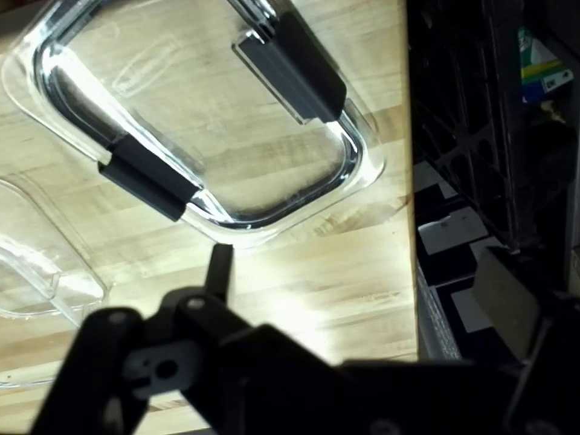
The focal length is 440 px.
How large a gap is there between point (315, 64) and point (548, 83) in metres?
0.728

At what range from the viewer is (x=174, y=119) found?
0.247 meters

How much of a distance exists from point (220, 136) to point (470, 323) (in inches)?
36.91

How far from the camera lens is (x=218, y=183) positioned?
28.6 cm

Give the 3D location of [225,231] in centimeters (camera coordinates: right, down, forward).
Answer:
(-4.8, 1.0, 32.3)

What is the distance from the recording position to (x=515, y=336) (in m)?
0.138

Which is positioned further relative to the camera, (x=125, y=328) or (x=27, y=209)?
(x=27, y=209)

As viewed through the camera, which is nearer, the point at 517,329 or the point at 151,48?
the point at 517,329

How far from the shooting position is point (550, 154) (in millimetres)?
593

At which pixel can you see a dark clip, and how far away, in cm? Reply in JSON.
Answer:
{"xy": [149, 176], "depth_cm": 26.6}

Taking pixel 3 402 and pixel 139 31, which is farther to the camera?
pixel 3 402

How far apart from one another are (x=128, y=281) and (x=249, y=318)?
12.1cm

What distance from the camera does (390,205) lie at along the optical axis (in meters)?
0.317

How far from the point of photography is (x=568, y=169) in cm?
62.6

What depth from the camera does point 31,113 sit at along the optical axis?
0.234 meters

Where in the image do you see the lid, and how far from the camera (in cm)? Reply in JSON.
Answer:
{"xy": [198, 118], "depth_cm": 24.7}

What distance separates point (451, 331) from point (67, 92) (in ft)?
3.268

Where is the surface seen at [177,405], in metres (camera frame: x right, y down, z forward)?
(-0.151, 0.251, 0.587)

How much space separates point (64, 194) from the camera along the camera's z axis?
280mm
